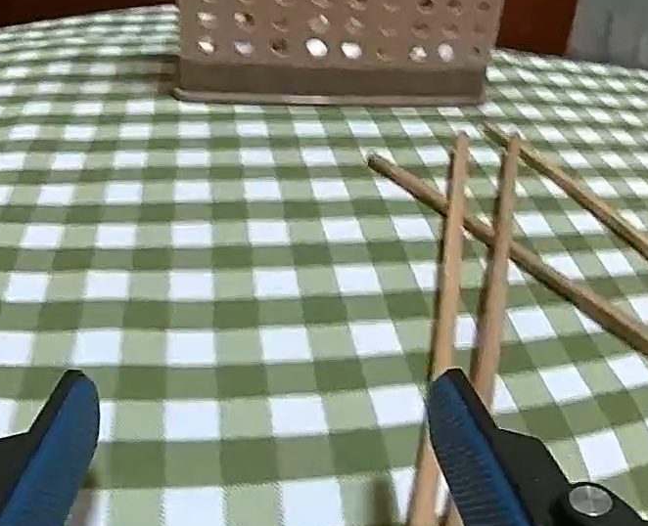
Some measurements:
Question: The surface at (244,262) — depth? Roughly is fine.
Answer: Somewhere near 21 centimeters.

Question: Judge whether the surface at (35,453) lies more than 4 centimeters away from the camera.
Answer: Yes

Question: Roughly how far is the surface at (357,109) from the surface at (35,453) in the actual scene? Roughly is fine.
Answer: Estimated: 27 centimeters.

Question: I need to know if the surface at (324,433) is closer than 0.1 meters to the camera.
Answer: No

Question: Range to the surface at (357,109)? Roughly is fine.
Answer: The surface at (357,109) sits about 32 centimeters away.

